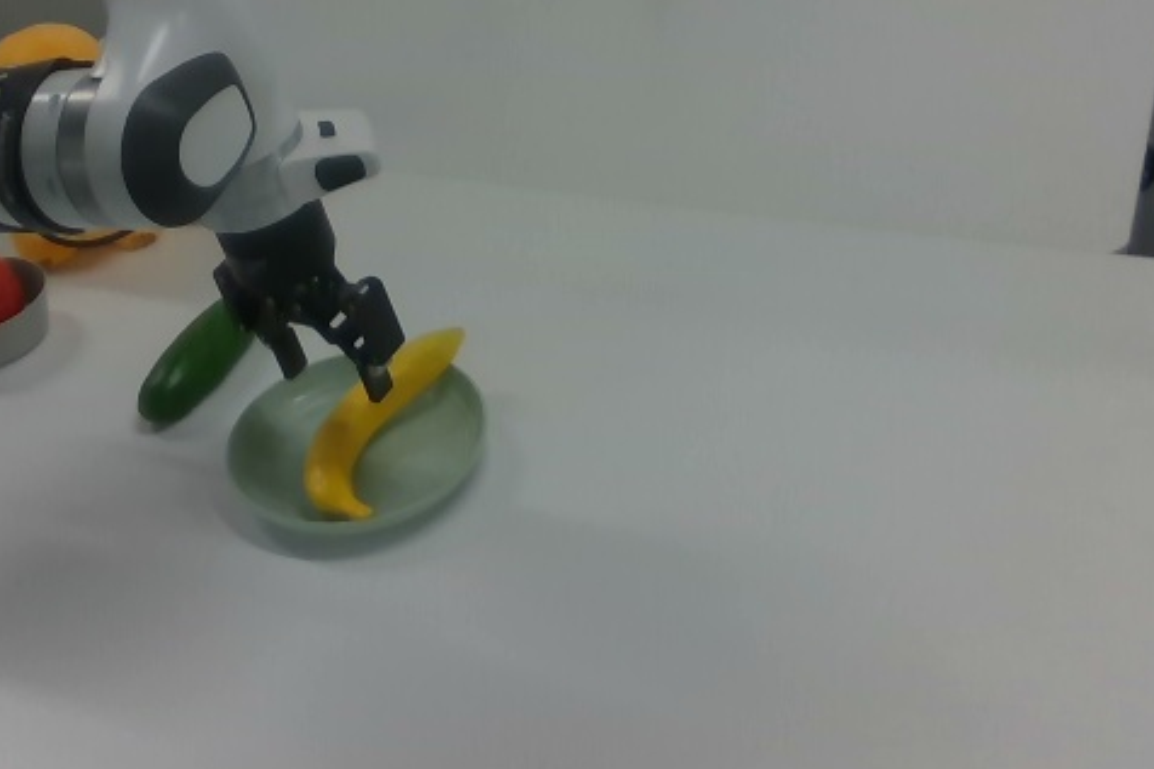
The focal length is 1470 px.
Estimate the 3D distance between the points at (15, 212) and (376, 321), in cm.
25.2
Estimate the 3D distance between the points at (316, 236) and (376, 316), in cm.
6.8
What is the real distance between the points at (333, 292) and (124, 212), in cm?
20.2
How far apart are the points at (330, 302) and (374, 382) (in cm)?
7.6
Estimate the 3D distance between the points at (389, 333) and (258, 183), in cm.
15.3
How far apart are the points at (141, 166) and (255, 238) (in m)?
0.16
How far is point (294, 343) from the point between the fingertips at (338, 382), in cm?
4.6
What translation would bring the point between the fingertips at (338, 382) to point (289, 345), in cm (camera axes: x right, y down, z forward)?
-3.7, -2.6, 1.1
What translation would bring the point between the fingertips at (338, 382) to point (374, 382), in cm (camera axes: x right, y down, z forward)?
2.9, -0.4, -4.2
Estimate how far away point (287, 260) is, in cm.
97.3
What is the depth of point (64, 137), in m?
0.83
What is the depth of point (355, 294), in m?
0.98
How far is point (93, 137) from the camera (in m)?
0.82
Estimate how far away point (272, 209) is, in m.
0.94
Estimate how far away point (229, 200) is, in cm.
93.5
